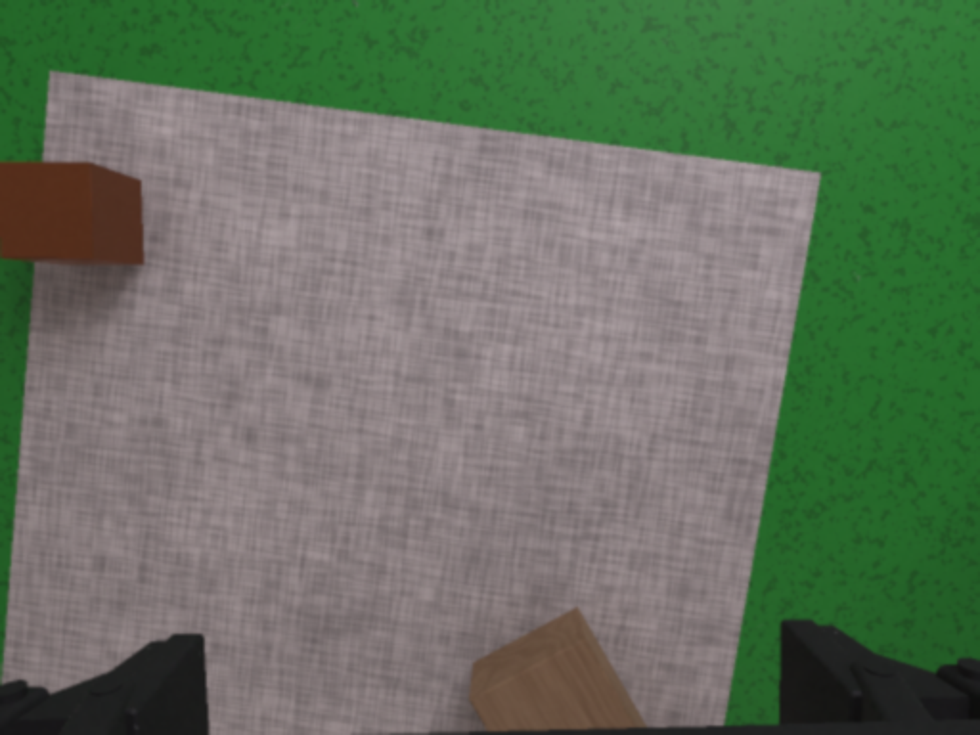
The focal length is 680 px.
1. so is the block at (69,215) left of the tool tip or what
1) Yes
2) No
1)
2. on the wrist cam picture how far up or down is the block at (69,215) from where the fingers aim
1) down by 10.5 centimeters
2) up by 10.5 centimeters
2)
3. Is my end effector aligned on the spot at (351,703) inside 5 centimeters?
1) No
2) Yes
1)
